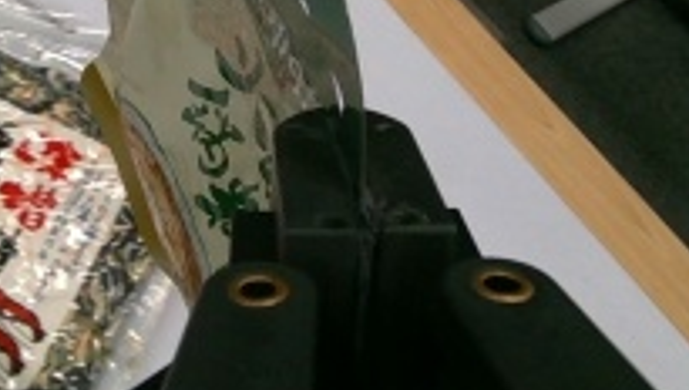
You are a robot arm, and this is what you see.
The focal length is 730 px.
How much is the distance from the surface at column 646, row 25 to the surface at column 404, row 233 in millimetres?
1806 mm.
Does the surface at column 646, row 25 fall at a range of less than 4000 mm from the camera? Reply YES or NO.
YES.
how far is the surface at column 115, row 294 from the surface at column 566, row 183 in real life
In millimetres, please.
302 mm.
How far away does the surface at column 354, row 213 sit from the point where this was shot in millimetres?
84 mm.
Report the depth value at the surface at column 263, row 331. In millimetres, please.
66 mm.
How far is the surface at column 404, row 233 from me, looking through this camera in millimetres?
82 mm.
